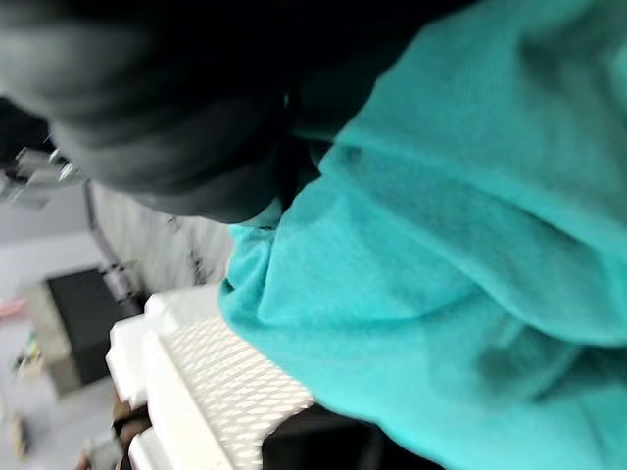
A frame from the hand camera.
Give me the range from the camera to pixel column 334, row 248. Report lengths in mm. Pixel column 334, row 248 sits about 80 mm away.
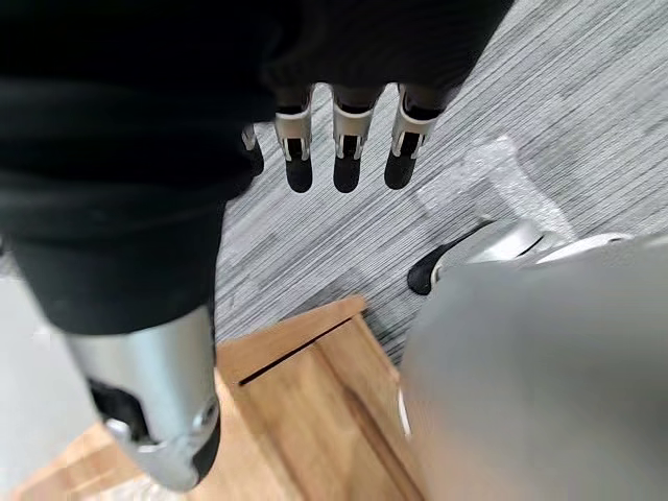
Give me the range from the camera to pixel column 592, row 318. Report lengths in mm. Pixel column 592, row 318 sits about 128 mm away.
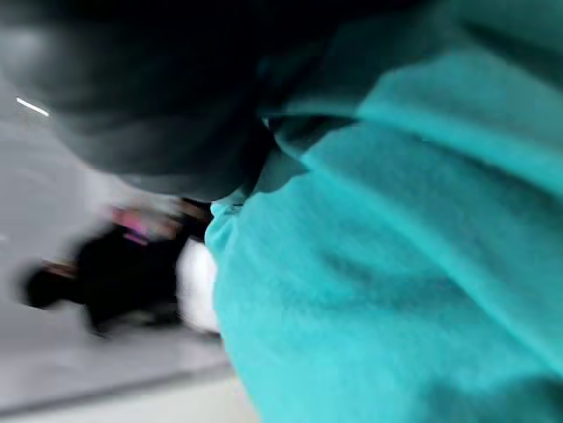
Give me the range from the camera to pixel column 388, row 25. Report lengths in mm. Pixel column 388, row 25 sits about 84 mm away.
